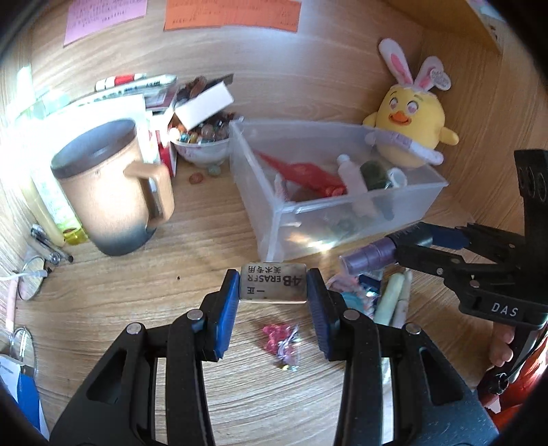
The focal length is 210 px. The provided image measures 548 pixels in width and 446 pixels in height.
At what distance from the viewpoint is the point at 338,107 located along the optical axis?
372mm

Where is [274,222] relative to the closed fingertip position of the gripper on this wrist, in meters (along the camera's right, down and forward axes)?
(0.001, -0.035, 0.009)

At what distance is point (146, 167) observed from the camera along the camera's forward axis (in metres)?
0.135

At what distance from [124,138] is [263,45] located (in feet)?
0.879

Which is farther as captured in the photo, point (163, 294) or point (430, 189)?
point (430, 189)

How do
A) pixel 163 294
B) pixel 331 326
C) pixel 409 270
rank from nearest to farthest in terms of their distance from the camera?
1. pixel 331 326
2. pixel 163 294
3. pixel 409 270

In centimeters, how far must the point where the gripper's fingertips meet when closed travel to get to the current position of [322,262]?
8.5

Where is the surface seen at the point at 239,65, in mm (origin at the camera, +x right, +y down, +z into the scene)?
(-54, -246, 262)

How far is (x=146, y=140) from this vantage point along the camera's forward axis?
7.37 inches

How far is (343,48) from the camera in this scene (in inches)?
10.81

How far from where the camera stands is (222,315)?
7.7cm

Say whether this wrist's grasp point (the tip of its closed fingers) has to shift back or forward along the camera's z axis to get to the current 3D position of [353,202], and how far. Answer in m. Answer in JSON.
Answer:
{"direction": "forward", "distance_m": 0.027}

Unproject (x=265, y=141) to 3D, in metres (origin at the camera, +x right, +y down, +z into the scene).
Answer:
(-0.011, -0.107, 0.265)

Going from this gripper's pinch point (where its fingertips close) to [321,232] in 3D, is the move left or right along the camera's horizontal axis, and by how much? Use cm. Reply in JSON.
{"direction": "right", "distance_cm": 4.1}

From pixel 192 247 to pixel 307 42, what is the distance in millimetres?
363

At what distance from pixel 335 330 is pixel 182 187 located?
0.255 m

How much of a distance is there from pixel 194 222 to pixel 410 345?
0.220 meters

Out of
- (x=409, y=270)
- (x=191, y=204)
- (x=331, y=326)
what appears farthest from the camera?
(x=191, y=204)

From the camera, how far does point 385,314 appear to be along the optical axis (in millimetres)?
153

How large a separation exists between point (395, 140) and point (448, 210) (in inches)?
6.59

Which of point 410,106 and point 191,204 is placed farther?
point 410,106

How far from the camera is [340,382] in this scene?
0.400 feet

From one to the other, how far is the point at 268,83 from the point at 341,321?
1.167 ft

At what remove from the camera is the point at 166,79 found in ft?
0.559

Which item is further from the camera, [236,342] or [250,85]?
[250,85]

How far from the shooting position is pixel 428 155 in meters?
0.284

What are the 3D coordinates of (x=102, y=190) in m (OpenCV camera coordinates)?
(-0.131, -0.024, 0.121)
